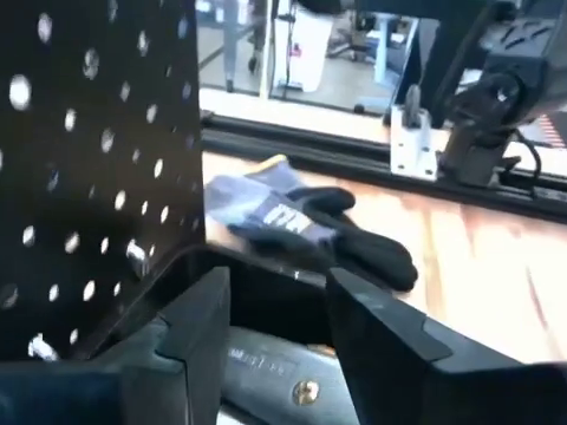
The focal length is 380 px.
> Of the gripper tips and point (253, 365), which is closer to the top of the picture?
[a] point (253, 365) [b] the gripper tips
[b] the gripper tips
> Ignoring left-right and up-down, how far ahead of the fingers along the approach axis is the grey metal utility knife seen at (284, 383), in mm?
18 mm
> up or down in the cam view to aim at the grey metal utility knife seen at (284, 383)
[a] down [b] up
[a] down
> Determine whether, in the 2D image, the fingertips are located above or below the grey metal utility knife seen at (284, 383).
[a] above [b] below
[a] above
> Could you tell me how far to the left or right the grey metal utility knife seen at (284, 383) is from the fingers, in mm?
right: 5 mm
